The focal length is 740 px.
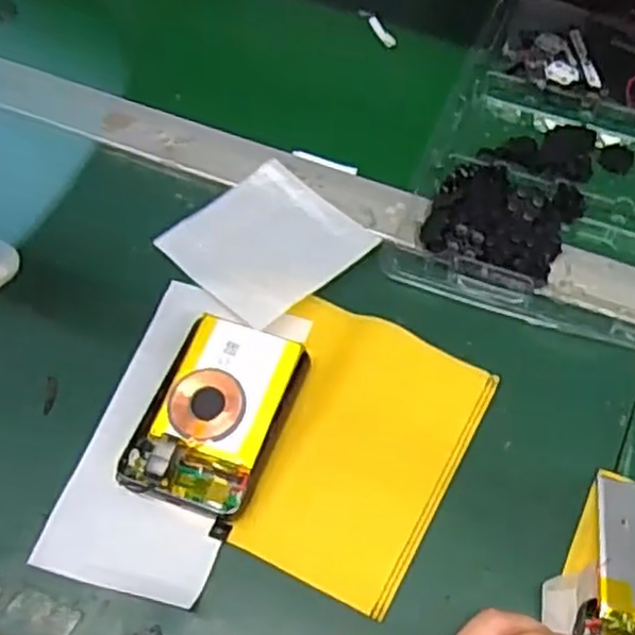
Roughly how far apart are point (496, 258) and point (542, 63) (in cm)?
16.6

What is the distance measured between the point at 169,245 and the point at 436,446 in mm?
209

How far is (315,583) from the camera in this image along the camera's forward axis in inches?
14.38

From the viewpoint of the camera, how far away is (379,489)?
15.39 inches

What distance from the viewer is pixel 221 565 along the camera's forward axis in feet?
1.227

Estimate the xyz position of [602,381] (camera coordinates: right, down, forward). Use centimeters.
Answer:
(16.4, 3.7, 41.3)

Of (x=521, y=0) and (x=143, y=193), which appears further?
(x=521, y=0)

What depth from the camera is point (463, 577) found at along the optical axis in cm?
36.3

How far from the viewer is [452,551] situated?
371 mm

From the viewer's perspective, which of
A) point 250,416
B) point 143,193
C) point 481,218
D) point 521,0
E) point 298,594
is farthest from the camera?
point 521,0

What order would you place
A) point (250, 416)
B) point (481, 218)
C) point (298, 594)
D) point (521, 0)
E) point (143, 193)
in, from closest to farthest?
point (298, 594) < point (250, 416) < point (481, 218) < point (143, 193) < point (521, 0)

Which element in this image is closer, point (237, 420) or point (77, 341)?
point (237, 420)

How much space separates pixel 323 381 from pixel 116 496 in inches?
5.04

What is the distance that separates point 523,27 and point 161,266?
12.34 inches

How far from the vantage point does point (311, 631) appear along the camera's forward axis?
0.356 metres

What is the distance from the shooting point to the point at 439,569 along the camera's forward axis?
36.6 centimetres

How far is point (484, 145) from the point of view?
0.518 m

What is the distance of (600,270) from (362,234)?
0.150 m

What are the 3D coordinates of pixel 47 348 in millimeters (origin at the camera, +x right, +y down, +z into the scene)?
(-156, 20, 452)

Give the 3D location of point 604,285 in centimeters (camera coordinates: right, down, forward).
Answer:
(17.6, -1.9, 44.6)

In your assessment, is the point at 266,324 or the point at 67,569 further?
the point at 266,324

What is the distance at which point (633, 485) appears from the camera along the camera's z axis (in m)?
0.368

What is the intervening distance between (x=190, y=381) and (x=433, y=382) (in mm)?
136
